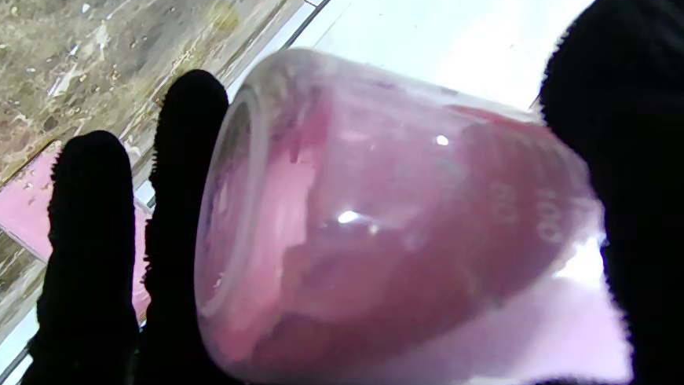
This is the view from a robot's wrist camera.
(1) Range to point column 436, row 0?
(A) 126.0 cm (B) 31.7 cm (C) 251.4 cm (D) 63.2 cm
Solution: D
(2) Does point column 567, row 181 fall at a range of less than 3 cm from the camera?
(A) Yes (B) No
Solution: B
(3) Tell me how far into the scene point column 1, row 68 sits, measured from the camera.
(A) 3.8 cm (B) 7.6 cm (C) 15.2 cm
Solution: C
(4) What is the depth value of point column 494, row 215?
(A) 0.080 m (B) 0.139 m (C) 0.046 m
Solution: A
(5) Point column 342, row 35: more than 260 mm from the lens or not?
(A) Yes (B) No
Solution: A
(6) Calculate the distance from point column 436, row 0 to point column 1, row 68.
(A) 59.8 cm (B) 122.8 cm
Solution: A
